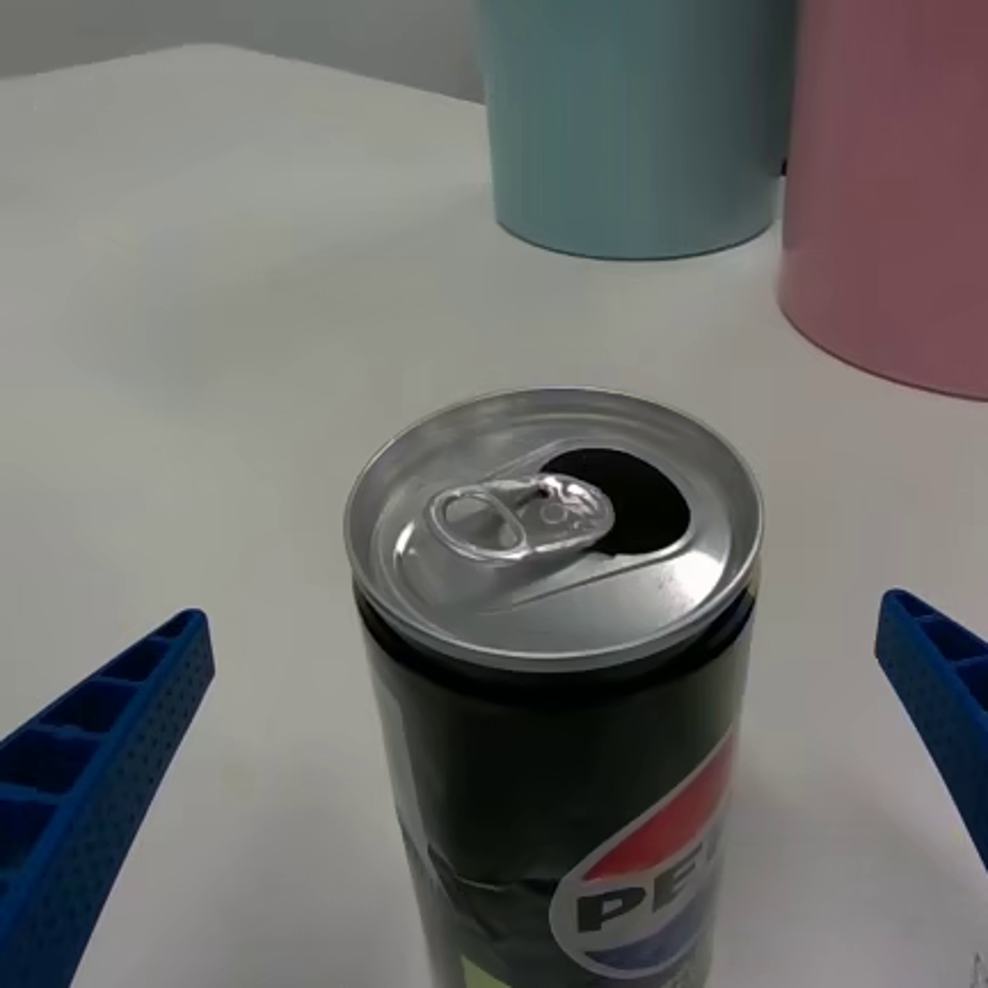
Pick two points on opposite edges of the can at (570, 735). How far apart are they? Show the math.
Physical size ≈ 4.7 cm
Opposite edges: (389, 765), (741, 707)
Size in pixels = √((741 - 389)² + (765 - 707)²) = 357 px
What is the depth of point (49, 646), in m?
0.23
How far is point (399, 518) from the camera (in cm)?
11.4
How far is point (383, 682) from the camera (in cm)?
10.9
